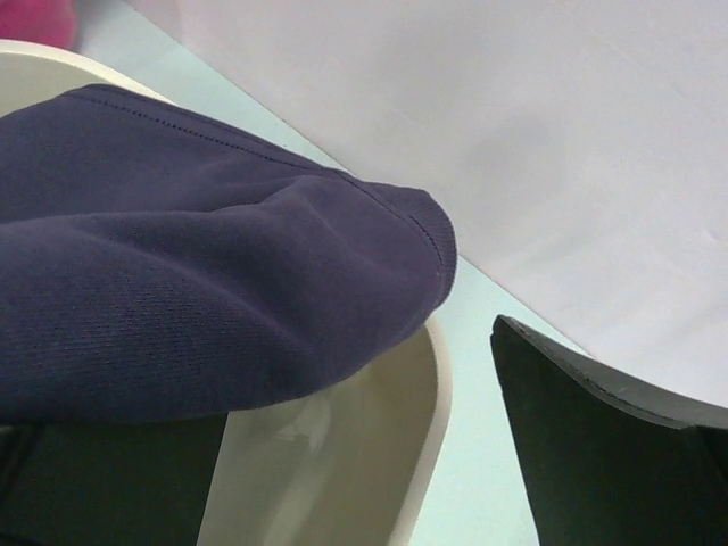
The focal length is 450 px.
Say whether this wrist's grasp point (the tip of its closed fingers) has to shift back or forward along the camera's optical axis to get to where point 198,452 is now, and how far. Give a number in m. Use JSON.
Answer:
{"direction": "back", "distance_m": 0.036}

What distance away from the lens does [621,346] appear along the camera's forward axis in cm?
33.0

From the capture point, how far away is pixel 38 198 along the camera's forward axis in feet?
0.460

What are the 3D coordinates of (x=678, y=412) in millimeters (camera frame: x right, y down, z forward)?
(50, 23, 69)

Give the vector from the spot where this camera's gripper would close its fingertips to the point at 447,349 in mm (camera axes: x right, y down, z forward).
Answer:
(38, 20, 51)

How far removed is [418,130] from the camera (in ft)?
0.965

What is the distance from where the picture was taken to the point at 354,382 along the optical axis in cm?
27.0

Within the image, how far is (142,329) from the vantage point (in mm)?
72

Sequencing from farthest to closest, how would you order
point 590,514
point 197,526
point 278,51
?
point 278,51, point 197,526, point 590,514

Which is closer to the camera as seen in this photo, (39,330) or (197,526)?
(39,330)

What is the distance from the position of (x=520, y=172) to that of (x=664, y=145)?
0.254 ft

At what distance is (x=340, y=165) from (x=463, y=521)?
0.842 feet

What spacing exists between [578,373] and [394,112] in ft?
0.782

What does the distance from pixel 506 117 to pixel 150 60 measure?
0.252 meters

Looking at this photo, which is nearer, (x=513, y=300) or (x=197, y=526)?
(x=197, y=526)

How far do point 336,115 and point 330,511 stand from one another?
254mm

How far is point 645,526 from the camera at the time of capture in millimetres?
70

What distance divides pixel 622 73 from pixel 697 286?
143 millimetres

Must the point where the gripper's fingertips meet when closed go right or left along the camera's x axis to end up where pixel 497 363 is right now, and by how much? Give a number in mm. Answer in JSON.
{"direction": "right", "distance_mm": 45}

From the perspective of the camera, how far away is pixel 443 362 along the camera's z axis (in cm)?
19.7

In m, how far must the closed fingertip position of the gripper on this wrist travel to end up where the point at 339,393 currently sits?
0.130

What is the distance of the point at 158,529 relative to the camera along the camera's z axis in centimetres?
9.2

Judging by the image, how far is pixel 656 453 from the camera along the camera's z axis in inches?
2.52

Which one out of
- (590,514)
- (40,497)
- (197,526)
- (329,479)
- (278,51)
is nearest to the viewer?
(40,497)

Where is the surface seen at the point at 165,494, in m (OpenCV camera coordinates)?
(-0.043, 0.049, 0.095)

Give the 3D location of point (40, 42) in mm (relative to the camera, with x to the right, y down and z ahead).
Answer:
(-190, -131, 260)

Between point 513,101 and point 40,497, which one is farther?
point 513,101
